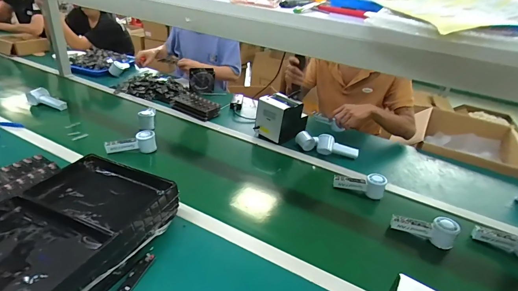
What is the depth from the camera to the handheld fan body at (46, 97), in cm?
113.7
